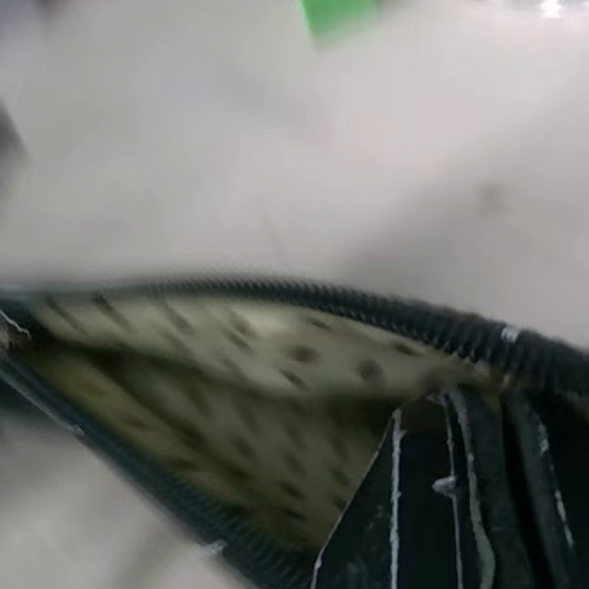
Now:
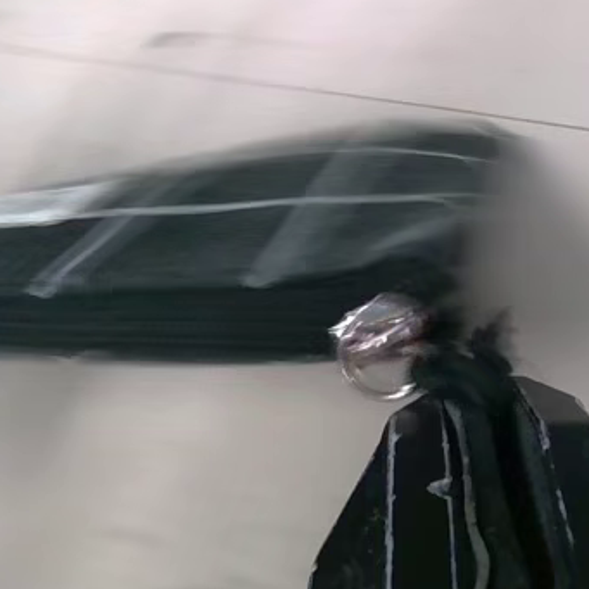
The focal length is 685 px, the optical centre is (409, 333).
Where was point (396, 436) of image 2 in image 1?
on the gripper
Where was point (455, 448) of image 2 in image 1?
on the gripper
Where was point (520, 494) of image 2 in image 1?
on the gripper
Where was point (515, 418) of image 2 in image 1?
on the gripper
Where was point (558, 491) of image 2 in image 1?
on the gripper
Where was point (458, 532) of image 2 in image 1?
on the gripper
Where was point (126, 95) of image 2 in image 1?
[422, 231]
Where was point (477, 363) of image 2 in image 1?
on the gripper
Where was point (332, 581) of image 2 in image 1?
on the gripper
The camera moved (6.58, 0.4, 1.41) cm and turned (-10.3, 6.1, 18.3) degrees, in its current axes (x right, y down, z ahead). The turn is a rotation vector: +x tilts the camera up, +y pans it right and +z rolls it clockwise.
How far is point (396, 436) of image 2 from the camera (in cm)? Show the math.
Same point in image 1: it moves with the camera, so can't triangulate
Depth: about 7.6 cm
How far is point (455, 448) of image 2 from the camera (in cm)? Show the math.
Same point in image 1: it moves with the camera, so can't triangulate
Depth: about 7.3 cm
